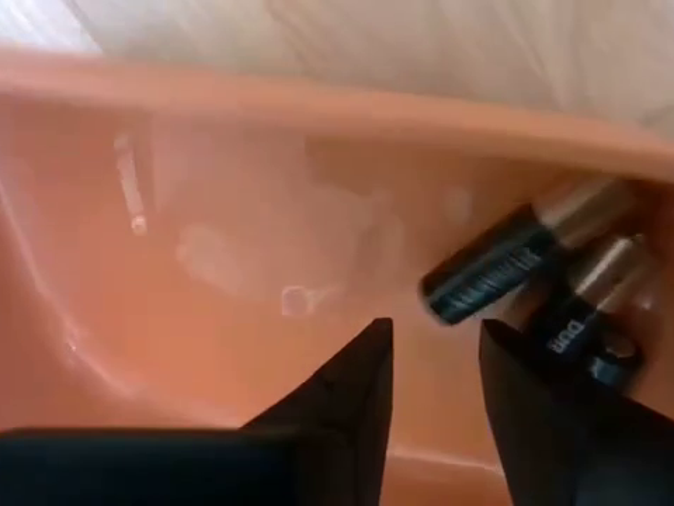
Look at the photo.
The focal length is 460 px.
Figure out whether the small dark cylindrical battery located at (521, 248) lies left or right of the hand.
right
